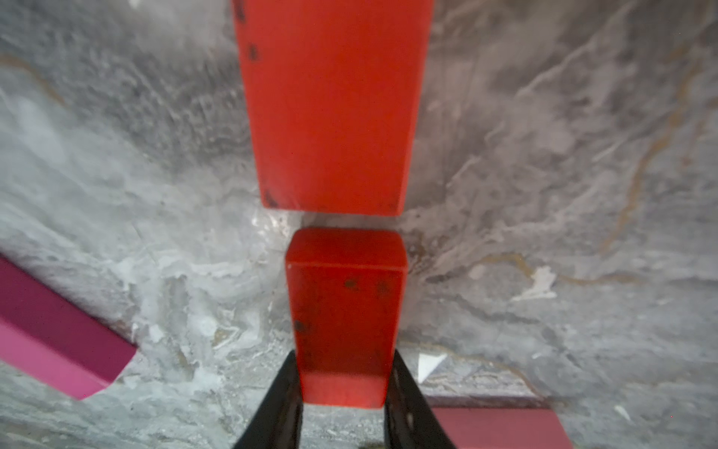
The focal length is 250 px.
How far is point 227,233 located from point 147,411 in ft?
0.451

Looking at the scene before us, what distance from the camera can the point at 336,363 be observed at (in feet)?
0.245

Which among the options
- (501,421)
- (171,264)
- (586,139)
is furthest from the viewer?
(501,421)

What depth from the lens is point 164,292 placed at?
3.54 inches

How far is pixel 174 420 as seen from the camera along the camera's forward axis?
0.143m

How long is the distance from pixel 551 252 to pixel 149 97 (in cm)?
10.8

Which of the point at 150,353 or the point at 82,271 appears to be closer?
the point at 82,271

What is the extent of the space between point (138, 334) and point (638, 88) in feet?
0.550

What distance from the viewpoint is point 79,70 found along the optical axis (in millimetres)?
56

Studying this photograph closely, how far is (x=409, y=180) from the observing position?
0.204 feet

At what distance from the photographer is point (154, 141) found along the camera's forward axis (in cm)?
6.3

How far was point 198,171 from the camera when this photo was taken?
0.216ft

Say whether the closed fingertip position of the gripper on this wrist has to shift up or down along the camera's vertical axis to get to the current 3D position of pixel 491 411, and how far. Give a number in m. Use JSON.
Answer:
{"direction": "down", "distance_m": 0.024}

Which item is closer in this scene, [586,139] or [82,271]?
[586,139]

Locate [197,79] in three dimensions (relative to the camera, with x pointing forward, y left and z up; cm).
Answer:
(5.5, 3.2, 2.9)

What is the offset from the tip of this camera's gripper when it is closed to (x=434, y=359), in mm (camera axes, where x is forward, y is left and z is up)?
(1, -34, 2)

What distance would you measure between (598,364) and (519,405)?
0.111 feet

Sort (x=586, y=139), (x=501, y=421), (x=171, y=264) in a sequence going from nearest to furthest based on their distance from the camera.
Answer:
(x=586, y=139) → (x=171, y=264) → (x=501, y=421)

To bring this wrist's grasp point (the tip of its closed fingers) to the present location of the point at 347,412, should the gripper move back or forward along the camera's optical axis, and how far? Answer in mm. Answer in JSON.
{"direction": "forward", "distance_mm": 26}

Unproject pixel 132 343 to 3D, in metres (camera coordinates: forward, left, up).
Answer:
(0.108, 0.091, -0.049)

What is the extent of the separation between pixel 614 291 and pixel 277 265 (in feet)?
0.331

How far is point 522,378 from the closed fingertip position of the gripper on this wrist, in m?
0.068

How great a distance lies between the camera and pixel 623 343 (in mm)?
83

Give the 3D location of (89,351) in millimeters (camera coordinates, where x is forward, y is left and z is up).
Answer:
(96, 98, -46)

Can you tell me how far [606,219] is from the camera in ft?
0.207

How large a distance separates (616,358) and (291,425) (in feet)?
0.366

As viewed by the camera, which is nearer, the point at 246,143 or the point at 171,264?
the point at 246,143
